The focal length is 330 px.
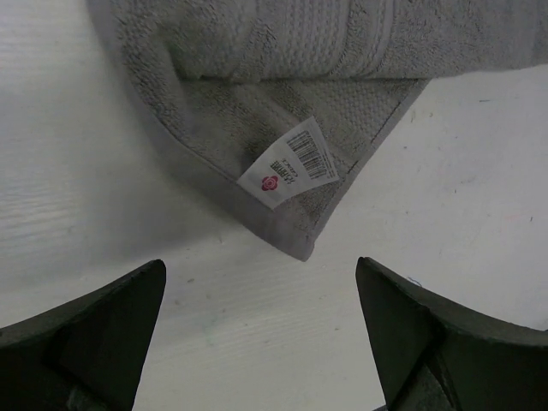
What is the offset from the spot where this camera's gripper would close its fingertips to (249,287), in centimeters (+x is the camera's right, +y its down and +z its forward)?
(-1.1, 2.5, 6.0)

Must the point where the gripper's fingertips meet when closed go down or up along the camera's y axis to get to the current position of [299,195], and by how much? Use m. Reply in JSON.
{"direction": "up", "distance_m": 0.032}

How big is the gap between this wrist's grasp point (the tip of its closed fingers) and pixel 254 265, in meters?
0.058

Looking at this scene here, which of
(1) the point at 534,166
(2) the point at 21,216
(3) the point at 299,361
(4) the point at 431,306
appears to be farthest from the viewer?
(1) the point at 534,166

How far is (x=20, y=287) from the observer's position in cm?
15.8

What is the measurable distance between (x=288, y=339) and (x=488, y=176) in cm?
19.8

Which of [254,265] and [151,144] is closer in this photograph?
[151,144]

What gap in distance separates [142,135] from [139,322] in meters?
0.085

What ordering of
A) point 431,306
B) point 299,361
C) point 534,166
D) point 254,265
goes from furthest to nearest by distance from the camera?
point 534,166 > point 299,361 > point 254,265 > point 431,306

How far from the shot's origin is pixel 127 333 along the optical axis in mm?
108

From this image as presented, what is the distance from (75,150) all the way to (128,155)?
0.022 meters

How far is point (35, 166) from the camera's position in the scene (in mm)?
144

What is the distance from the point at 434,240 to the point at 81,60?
9.95 inches

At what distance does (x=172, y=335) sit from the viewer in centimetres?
19.9

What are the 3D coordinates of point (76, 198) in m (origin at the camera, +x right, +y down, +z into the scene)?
(-0.095, -0.005, 0.154)

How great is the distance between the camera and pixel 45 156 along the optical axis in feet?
0.473

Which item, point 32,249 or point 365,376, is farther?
point 365,376

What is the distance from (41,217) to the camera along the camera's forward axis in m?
0.152

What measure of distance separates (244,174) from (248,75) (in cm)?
4.7

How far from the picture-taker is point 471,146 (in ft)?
0.790

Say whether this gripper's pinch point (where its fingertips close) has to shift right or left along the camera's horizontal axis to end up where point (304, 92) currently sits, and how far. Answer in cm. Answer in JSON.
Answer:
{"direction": "right", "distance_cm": 2.1}

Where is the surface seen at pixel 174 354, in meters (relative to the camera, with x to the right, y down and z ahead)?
(-0.065, 0.090, 0.204)

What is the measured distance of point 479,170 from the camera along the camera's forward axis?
253 mm

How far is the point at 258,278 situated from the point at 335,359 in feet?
0.360

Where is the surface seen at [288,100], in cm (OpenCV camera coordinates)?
(0.5, -5.7, 17.7)

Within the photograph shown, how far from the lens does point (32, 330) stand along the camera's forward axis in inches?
2.97

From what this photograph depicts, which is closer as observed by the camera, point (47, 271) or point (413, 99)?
point (47, 271)
